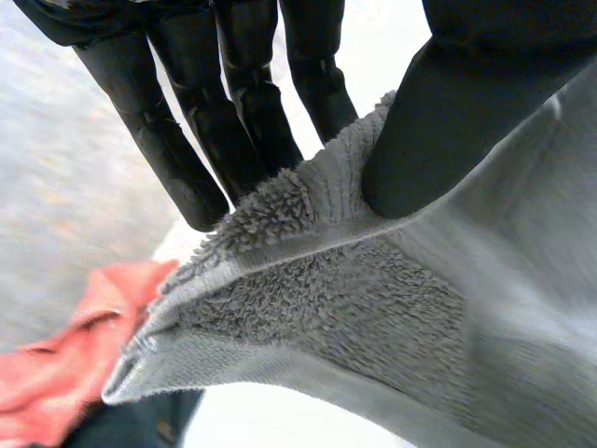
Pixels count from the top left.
As seen in the photo, which lies farther from the camera: the spot at (132, 287) or the spot at (10, 249)? Answer in a sentence.
Answer: The spot at (10, 249) is further.
How far would I have to move to get from the spot at (61, 288) to the spot at (65, 185) in a straight line, in m? Tell me briefly.
Answer: roughly 0.188m
Check whether the distance from the camera to the spot at (2, 178) is below 1m.
Answer: Yes
